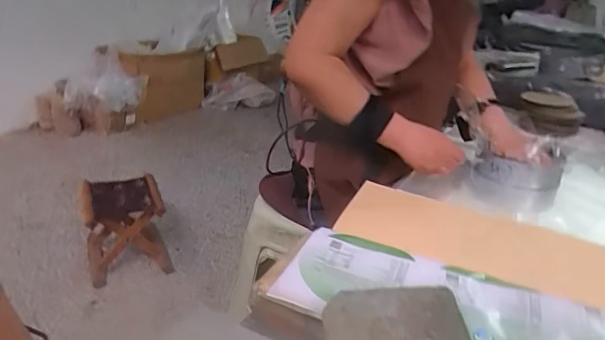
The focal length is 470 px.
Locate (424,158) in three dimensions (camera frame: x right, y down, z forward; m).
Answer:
(0.217, -0.021, 0.846)

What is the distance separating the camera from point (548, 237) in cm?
72.3

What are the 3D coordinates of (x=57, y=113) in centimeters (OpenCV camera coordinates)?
(-132.1, -30.2, 255.8)

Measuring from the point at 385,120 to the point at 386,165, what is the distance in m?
0.093

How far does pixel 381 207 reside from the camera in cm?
81.2

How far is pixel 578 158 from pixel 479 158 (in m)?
0.416

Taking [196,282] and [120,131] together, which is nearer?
[196,282]

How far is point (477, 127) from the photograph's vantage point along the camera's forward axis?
1011 mm

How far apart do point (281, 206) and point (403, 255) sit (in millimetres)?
506

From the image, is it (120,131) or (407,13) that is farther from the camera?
(120,131)

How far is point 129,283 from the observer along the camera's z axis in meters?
1.605

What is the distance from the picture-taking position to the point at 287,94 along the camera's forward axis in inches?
40.23

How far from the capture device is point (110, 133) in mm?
2684

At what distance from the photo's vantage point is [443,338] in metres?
0.488

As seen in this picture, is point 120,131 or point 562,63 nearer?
point 562,63

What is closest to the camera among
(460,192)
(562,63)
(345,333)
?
(345,333)

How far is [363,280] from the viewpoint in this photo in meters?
0.597

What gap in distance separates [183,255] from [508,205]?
1226 millimetres

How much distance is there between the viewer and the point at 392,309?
510 mm

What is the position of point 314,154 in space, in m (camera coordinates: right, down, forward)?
(0.024, -0.032, 0.976)

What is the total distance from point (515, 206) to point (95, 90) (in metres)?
2.284

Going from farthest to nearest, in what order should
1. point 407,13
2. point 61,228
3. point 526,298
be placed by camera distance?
1. point 61,228
2. point 407,13
3. point 526,298

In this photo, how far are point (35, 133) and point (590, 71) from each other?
2544 millimetres
